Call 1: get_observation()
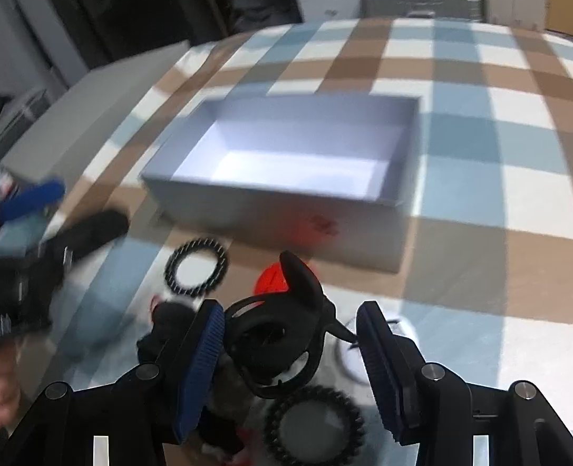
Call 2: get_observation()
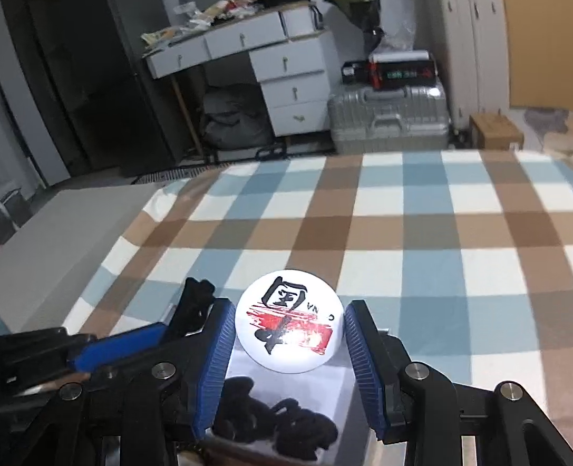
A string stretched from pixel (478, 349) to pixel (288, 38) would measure 1.432 m.
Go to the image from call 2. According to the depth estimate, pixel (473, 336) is 0.232 m from the camera.
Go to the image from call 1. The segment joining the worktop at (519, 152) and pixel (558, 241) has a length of 0.089 m.
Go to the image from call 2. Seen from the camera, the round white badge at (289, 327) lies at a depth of 0.118 m.
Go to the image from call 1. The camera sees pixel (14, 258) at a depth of 0.093 m.
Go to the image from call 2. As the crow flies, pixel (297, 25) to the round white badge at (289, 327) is 1.469 m.
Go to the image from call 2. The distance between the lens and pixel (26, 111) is 2.004 m.
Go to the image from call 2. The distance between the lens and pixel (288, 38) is 1.269 m.
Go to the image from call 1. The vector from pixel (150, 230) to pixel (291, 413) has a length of 0.200 m.
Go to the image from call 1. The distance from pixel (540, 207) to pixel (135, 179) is 0.388 m.
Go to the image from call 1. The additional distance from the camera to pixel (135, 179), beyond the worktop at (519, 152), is 0.125 m.
